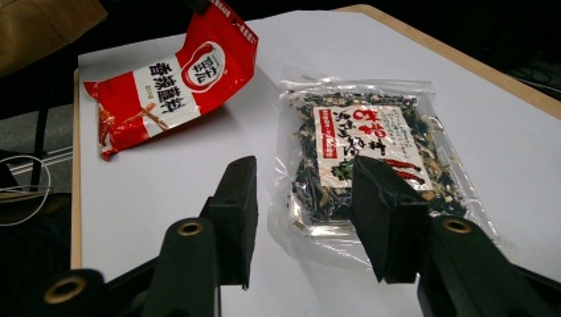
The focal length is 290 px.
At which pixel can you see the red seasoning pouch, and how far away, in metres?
[172, 79], 0.356 metres

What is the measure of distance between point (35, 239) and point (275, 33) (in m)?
0.443

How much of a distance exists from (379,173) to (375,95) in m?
0.286

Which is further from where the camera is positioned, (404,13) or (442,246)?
(404,13)

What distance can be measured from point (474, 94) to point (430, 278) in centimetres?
38.4

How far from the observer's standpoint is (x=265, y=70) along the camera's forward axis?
414mm

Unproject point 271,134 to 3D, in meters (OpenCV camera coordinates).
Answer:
(-0.009, -0.027, 0.322)

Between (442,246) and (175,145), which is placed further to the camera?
(175,145)

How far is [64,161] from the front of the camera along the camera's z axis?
1.186 metres

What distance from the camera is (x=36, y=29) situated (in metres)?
0.359

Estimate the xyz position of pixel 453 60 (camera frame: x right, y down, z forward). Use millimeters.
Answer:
(264, -151, 436)

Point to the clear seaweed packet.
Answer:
[369, 151]

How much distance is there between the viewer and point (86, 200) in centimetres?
26.7

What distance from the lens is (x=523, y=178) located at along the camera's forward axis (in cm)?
27.2

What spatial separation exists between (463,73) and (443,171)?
0.713ft

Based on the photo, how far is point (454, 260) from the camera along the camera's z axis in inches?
2.21

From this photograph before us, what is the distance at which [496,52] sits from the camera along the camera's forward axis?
1379 millimetres

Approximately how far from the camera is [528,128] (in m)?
0.320

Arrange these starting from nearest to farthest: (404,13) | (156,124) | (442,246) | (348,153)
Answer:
(442,246) < (348,153) < (156,124) < (404,13)
